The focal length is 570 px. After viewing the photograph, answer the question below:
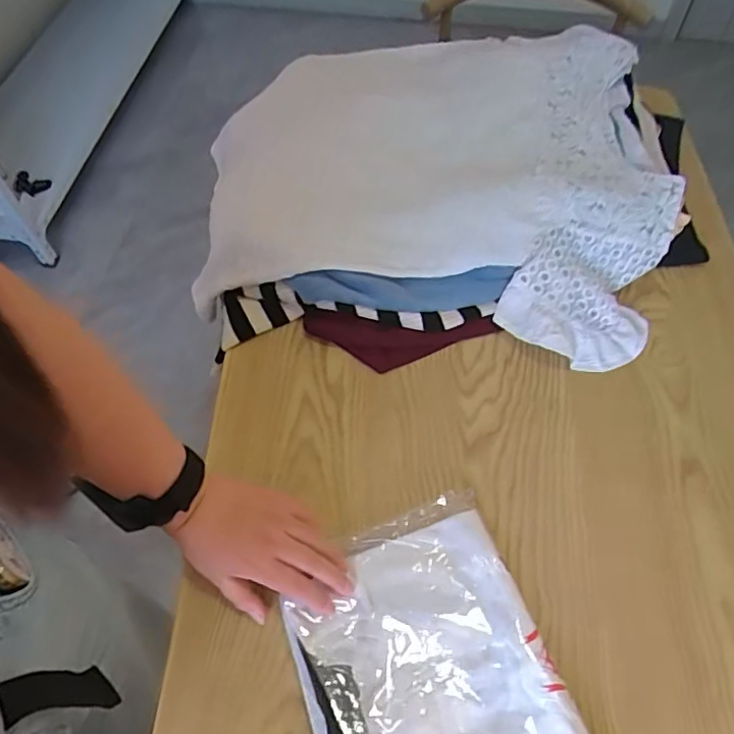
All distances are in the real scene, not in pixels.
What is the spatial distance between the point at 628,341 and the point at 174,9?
202.0 cm

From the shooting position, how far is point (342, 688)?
0.44 m

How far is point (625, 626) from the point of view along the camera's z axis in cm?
46.6

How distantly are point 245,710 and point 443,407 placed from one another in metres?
0.32

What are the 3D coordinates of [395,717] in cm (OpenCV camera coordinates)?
(2.1, 26.1, 42.8)

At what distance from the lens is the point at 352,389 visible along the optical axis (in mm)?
602

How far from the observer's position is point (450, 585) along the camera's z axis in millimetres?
474

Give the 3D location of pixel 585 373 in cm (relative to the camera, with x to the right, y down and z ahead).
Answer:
(23.2, 0.7, 60.9)

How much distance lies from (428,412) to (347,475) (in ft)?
0.35

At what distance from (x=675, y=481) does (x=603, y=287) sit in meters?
0.22

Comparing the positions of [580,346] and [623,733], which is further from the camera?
[580,346]

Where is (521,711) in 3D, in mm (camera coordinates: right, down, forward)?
(114, 254, 424)

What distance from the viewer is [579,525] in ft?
1.68

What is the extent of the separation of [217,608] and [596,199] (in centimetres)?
56.8

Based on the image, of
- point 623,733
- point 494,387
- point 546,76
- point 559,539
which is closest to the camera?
point 623,733

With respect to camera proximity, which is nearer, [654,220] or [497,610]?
[497,610]

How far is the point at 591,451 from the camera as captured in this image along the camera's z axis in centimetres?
55.4

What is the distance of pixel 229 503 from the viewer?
0.46 metres

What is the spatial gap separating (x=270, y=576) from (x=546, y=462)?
10.87 inches

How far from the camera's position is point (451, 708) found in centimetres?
43.0

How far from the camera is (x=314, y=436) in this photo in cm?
56.1

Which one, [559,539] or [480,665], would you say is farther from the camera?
[559,539]

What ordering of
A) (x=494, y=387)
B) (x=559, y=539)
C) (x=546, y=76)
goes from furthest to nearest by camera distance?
(x=546, y=76) > (x=494, y=387) > (x=559, y=539)
